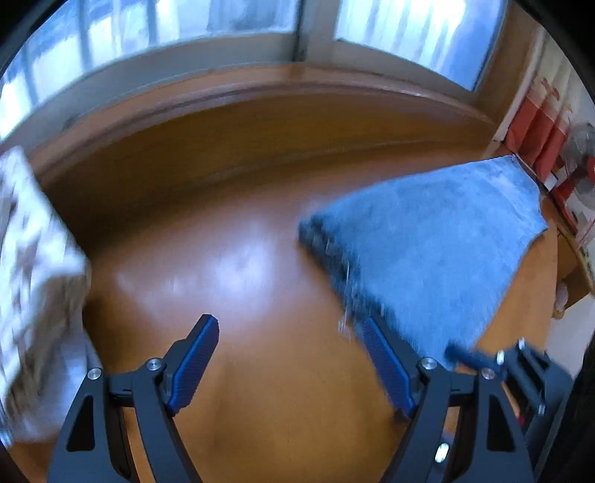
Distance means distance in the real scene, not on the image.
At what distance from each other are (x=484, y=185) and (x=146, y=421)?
0.475 m

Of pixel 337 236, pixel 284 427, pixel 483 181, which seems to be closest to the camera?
pixel 284 427

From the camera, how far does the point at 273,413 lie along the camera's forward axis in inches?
4.82

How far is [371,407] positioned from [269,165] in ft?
0.807

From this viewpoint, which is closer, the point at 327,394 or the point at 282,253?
the point at 327,394

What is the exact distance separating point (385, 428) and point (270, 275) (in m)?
0.148

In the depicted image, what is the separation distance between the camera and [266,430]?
0.380 ft

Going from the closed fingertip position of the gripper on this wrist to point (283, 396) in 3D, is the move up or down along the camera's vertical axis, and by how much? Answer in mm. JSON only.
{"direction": "down", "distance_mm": 58}

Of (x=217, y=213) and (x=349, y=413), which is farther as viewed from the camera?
(x=217, y=213)

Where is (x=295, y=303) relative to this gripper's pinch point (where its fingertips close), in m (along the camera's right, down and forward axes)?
(0.001, 0.001, 0.034)

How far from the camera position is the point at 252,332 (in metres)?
0.150

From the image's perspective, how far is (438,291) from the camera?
0.170 meters

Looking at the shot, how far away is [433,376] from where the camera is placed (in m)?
0.061

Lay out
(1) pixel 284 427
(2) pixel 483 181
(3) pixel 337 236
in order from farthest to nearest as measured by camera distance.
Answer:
(2) pixel 483 181 > (3) pixel 337 236 > (1) pixel 284 427

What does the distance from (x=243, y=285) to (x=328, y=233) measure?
0.248ft

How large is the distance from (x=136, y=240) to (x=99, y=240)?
0.167 ft

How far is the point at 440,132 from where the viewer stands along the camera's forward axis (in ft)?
1.122

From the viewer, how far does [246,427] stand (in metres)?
0.115

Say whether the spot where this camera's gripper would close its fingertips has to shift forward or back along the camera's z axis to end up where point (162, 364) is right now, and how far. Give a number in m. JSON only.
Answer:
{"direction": "back", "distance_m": 0.061}

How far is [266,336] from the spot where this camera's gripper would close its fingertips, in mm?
34

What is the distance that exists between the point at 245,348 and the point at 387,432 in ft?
0.403

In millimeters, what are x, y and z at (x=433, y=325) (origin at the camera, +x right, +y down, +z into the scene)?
(110, 56, 152)

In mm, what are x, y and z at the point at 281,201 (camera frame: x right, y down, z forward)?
(-12, -50, 213)

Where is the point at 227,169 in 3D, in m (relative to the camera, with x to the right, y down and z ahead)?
(-0.068, -0.087, 0.216)

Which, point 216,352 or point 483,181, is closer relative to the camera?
point 216,352

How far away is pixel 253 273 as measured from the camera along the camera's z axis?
0.567ft

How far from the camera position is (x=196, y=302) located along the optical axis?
155mm
